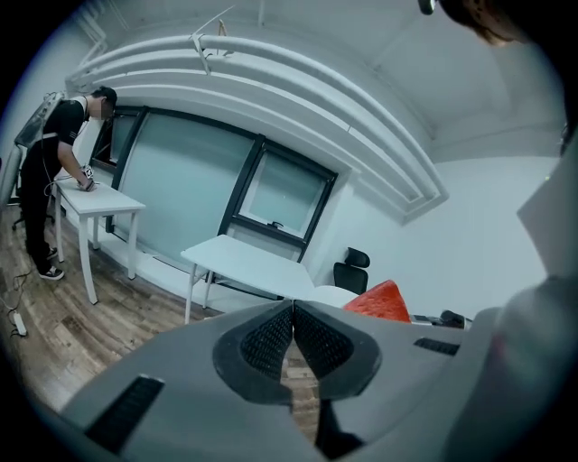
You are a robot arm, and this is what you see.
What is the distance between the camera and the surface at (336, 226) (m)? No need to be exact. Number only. 1.25
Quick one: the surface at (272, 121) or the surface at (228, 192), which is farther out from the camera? surface at (228, 192)
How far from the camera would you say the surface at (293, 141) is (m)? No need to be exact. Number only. 1.15
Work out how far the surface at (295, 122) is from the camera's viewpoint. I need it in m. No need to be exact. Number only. 1.03
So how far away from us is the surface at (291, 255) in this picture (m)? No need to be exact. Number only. 1.58
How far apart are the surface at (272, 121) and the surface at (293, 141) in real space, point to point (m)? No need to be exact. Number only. 0.26
